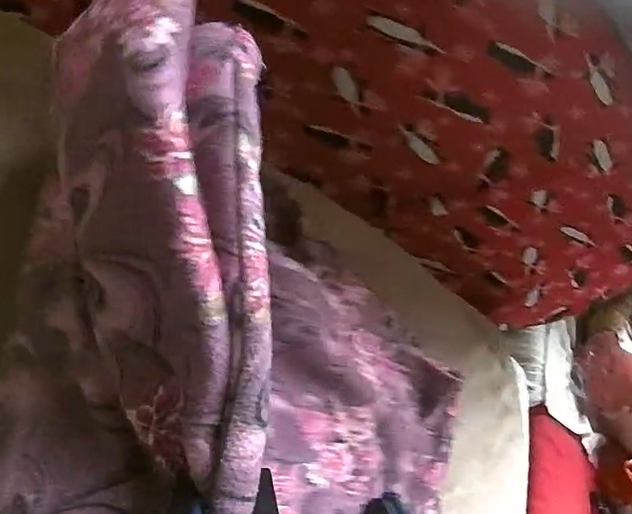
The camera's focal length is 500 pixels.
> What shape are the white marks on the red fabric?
Elongated ovals
> Identify whichever of the spot at pixel (311, 180) and the spot near (410, 27) lies farther from the camera.
the spot at pixel (311, 180)
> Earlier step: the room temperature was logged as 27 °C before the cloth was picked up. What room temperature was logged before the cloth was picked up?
27 °C
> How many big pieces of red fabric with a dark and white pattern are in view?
One
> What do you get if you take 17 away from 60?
43
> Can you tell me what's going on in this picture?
A crumpled purple floral cloth lies on a beige surface, with red patterned fabric behind it and some cluttered items off to the right.
